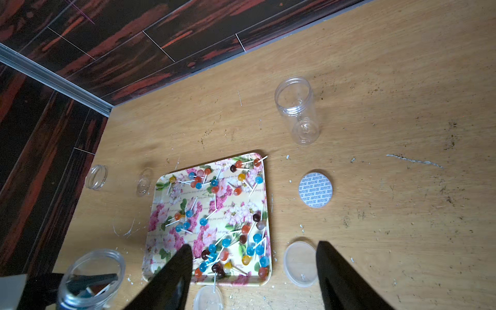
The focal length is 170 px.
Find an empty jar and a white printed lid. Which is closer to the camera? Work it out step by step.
Empty jar: at (296, 107), depth ≈ 23.1 cm
White printed lid: at (315, 189), depth ≈ 28.3 cm
Comparison: 23.1 < 28.3
Answer: empty jar
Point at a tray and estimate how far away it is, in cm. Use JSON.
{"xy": [233, 215], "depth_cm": 33.7}
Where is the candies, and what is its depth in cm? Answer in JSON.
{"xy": [226, 242], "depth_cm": 31.5}
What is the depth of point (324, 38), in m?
0.40
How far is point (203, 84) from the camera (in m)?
0.53
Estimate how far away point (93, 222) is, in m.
0.53
